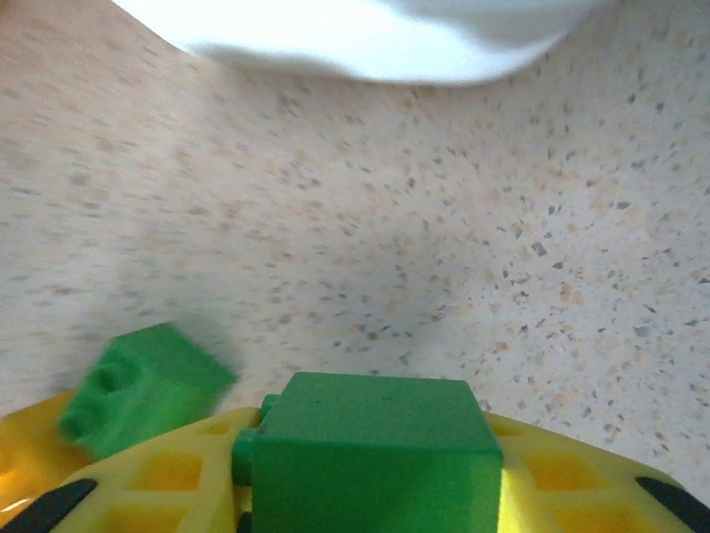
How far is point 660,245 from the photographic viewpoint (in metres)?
0.13

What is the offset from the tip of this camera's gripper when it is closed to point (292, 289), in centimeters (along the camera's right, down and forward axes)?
(-2.2, -2.9, 4.9)

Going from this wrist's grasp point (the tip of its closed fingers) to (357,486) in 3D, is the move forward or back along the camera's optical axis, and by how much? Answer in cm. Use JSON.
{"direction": "back", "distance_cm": 2.6}

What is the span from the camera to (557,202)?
13.4cm

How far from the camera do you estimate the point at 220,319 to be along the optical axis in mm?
145

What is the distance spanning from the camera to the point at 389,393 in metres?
0.09

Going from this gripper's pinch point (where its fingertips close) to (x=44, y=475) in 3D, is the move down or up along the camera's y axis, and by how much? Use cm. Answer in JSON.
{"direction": "down", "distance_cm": 1.8}

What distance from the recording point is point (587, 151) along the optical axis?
0.13 metres

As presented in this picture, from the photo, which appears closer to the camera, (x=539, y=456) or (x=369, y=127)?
(x=539, y=456)

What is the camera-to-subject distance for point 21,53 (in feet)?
0.49

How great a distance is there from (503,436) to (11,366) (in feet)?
0.55

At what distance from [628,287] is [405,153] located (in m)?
0.08

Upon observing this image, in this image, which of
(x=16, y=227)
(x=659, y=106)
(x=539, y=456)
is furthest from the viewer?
(x=16, y=227)

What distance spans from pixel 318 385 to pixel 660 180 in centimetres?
12.0

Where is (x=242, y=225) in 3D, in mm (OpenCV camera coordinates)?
(-38, -15, 143)

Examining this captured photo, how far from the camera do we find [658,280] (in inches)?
5.18

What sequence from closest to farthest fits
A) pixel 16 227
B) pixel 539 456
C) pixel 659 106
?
1. pixel 539 456
2. pixel 659 106
3. pixel 16 227

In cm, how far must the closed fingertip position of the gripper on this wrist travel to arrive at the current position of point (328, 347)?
5.1

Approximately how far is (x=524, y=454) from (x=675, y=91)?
0.12 m

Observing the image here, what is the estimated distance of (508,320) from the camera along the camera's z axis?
0.447 feet

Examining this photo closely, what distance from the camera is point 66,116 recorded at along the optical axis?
0.483 feet

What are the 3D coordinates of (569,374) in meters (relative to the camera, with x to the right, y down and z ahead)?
(0.067, 0.032, 0.135)

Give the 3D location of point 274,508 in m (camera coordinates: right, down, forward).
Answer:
(-0.013, 0.038, 0.069)

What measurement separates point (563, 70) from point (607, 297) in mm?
71

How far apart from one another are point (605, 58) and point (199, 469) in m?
0.15
